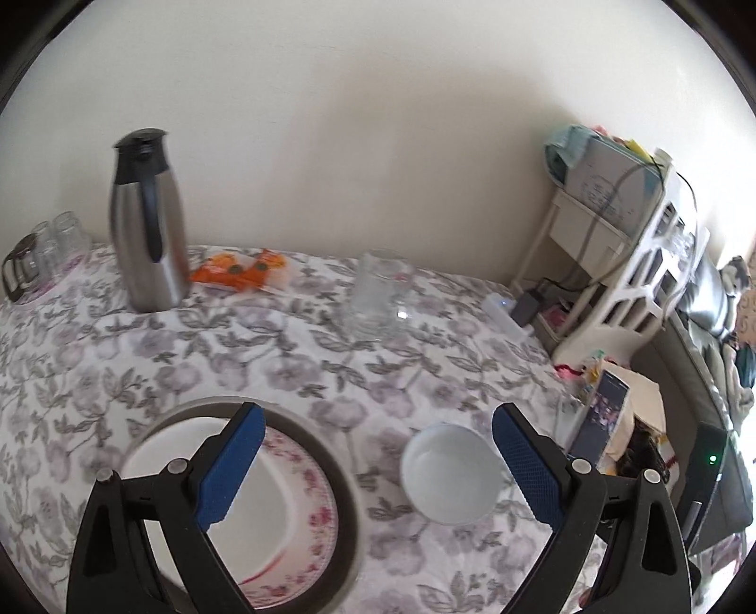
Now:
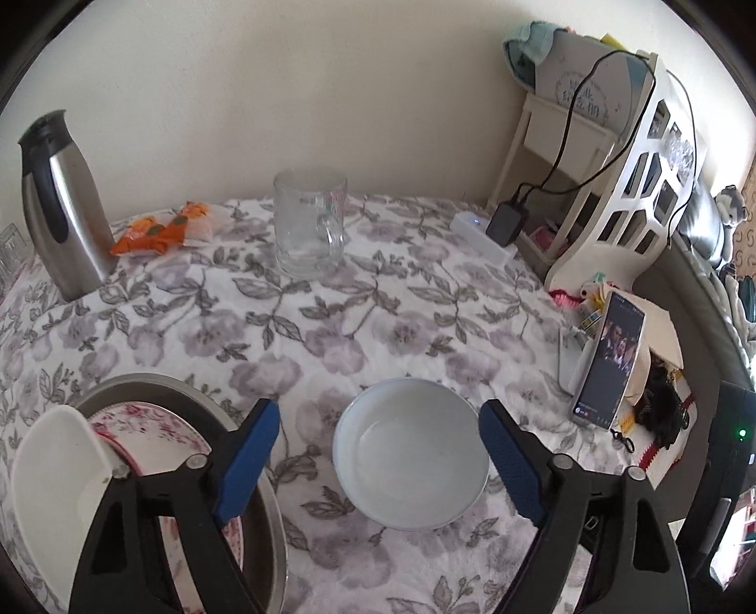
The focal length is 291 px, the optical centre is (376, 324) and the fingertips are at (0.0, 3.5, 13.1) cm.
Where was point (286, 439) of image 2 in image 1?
[354, 461]
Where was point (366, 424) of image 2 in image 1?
[422, 452]
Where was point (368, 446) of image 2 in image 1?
[423, 466]
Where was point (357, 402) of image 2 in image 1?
[416, 437]
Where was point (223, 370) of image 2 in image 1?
[304, 403]
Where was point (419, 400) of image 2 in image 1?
[456, 440]
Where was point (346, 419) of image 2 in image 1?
[410, 447]
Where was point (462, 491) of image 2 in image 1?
[481, 506]
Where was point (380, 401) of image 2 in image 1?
[430, 438]
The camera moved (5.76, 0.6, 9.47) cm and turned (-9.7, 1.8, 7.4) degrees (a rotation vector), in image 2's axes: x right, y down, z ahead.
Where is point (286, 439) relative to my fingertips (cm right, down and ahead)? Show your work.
Match in image 1: (354, 461)
Lens distortion: too large to triangulate
Depth ≈ 22.1 cm
Right of the camera ≈ -7.5 cm
Down from the camera ≈ 9.6 cm
Offset = (right, down, depth) - fingertips = (-7.5, 9.6, 22.1) - (0.0, 3.5, 13.1) = (-7.5, 6.1, 9.0) cm
If I closed now, would that point be between the fingertips? no
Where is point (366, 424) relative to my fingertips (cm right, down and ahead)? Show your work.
Match in image 1: (422, 452)
Lens distortion: too large to triangulate
Depth ≈ 21.3 cm
Right of the camera ≈ -0.8 cm
Down from the camera ≈ 7.6 cm
Offset = (right, down, depth) - fingertips = (-0.8, 7.6, 21.3) - (0.0, 3.5, 13.1) = (-0.8, 4.1, 8.2) cm
If I closed now, would that point be between the fingertips? no
